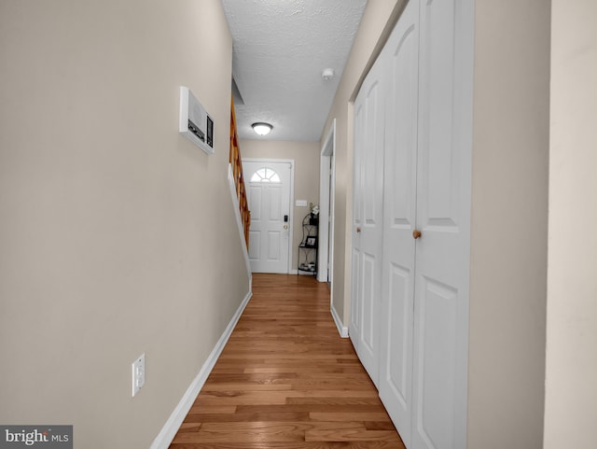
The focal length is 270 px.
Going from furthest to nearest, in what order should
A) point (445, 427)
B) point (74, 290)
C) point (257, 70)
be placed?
point (257, 70) → point (445, 427) → point (74, 290)

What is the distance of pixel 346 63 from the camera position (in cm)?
260

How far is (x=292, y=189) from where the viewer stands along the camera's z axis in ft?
17.6

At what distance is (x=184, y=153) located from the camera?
138 cm

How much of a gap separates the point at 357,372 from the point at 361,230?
3.25 ft

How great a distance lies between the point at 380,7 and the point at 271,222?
414cm

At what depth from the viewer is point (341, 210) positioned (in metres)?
2.67

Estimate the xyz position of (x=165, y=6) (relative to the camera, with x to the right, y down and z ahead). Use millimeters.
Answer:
(-564, -926, 1142)

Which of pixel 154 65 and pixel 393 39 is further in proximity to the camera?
pixel 393 39

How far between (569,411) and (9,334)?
1.06 metres

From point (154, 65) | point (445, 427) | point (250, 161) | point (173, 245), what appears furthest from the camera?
point (250, 161)

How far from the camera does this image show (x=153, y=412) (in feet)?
3.52

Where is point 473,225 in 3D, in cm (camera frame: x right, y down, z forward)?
(48, 0, 75)

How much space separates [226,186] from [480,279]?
6.54 feet

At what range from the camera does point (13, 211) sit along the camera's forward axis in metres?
0.53

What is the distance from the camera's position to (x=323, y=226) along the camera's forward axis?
190 inches

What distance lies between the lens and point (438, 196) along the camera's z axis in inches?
37.4

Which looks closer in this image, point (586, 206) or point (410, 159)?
point (586, 206)

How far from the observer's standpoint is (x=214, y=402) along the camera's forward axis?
58.6 inches

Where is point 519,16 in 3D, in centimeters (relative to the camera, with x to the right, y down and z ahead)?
(49, -46, 59)

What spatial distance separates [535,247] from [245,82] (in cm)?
324

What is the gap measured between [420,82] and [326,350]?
1.93m

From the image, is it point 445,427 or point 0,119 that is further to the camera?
point 445,427
